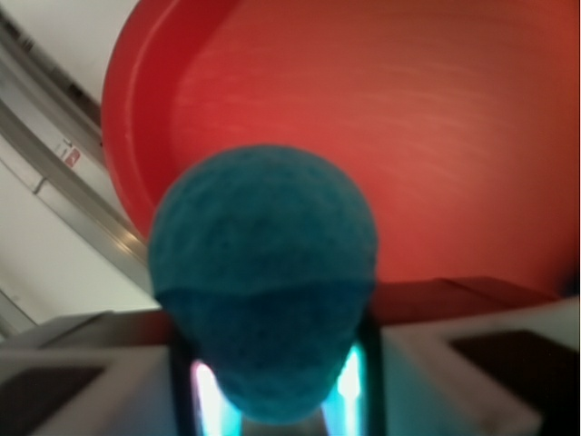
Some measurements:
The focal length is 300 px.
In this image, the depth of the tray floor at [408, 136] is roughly 10.9 cm.
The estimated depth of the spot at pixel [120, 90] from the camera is 9.3 cm.
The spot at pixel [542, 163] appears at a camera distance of 10.7 cm.
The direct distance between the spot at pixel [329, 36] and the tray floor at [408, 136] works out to 4.5 cm.
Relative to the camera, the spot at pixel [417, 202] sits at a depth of 11.5 cm.
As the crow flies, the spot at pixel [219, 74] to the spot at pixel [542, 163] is 12.7 cm.
